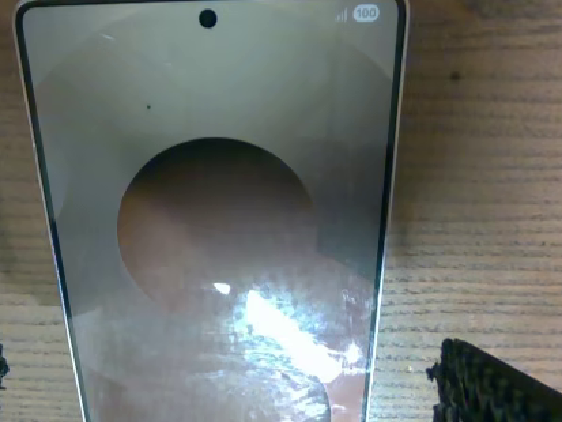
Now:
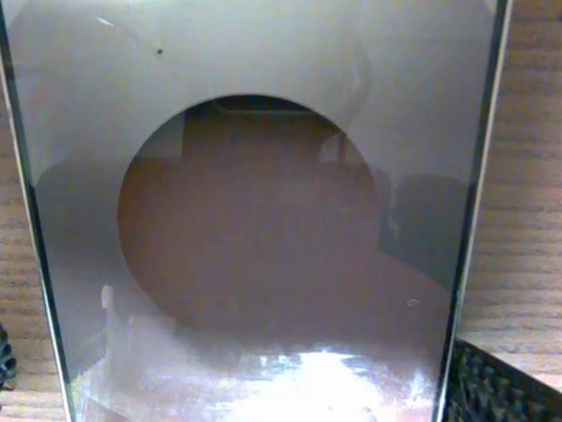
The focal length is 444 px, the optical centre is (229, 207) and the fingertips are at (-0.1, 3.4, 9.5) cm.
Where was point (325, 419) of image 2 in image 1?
[283, 385]
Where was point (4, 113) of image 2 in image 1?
[32, 148]
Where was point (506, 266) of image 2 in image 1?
[423, 263]
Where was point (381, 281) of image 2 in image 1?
[321, 276]
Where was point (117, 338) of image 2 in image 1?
[118, 323]
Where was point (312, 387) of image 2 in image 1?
[270, 359]
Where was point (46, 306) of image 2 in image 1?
[61, 299]
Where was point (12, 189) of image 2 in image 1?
[38, 206]
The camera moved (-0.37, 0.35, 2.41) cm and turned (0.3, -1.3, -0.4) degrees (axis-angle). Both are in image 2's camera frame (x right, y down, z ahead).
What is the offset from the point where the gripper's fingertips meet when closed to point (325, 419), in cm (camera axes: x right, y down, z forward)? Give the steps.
In image 1: (283, 385)
Lens distortion: small
With the camera's turn undone = (283, 385) rotated by (-0.3, 1.3, 0.4) degrees = (292, 389)
Parallax in x = 292 − 325 = -33 px
Pixels from centre = 292 − 229 = 63 px
Depth = (focal length × move right − pixels from centre × move ahead) / parallax = (444 × (-0.37) − 63 × 2.41) / (-33) = (-164.28 − 151.83) / (-33) = -316.11 / (-33) = 9.6 cm
Right of the camera = (x − centre x) × depth / focal length = (325 − 229) × 9.6 / 444 = 2.1 cm
Down from the camera = (y − centre y) × depth / focal length = (419 − 207) × 9.6 / 444 = 4.6 cm
From the fingertips = (right, down, depth) − fingertips = (2.1, 4.6, 9.6) − (-0.1, 3.4, 9.5) = (2.2, 1.2, 0.1) cm
Would the fingertips close on that exact spot? maybe
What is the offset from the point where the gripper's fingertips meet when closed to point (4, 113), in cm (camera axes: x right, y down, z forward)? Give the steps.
In image 1: (32, 148)
Lens distortion: small
With the camera's turn undone = (32, 148) rotated by (-0.3, 1.3, 0.4) degrees = (44, 150)
Parallax in x = 44 − 4 = 40 px
Pixels from centre = 44 − 229 = -185 px
Depth = (focal length × move right − pixels from centre × move ahead) / parallax = (444 × (-0.37) − (-185) × 2.41) / 40 = (-164.28 − (-445.85)) / 40 = 281.57 / 40 = 7.0 cm
Right of the camera = (x − centre x) × depth / focal length = (4 − 229) × 7.0 / 444 = -3.5 cm
Down from the camera = (y − centre y) × depth / focal length = (113 − 207) × 7.0 / 444 = -1.5 cm
From the fingertips = (right, down, depth) − fingertips = (-3.5, -1.5, 7.0) − (-0.1, 3.4, 9.5) = (-3.4, -4.9, -2.5) cm
Would the fingertips close on that exact spot? no
